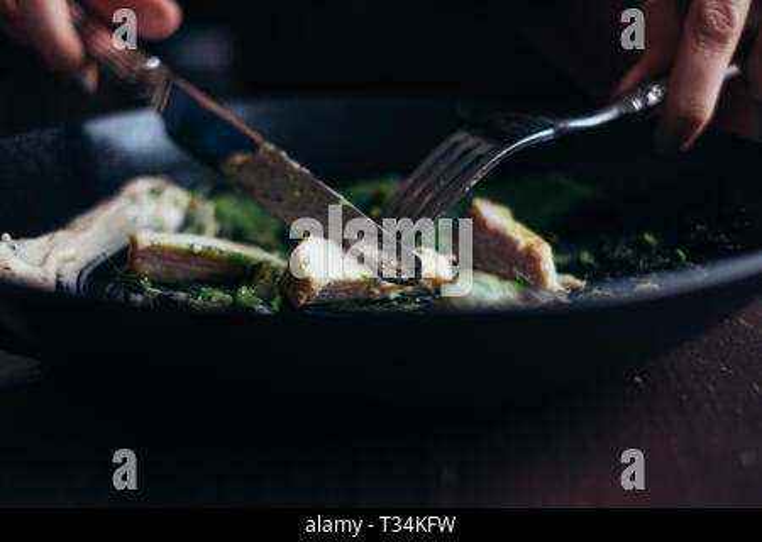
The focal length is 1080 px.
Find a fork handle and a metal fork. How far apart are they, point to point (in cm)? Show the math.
Fork handle: pixel (635, 102), depth ≈ 44.0 cm
Metal fork: pixel (498, 146), depth ≈ 41.4 cm
Offset across the image ≈ 6.2 cm
Depth offset = 44.0 − 41.4 = 2.6 cm
Straight-line distance = √(offset across the image² + depth offset²) = √(6.2² + 2.6²) = 6.7 cm
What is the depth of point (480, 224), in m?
0.439
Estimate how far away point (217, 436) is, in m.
0.360
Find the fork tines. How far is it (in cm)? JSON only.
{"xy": [444, 176], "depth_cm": 41.9}
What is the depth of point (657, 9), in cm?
46.1
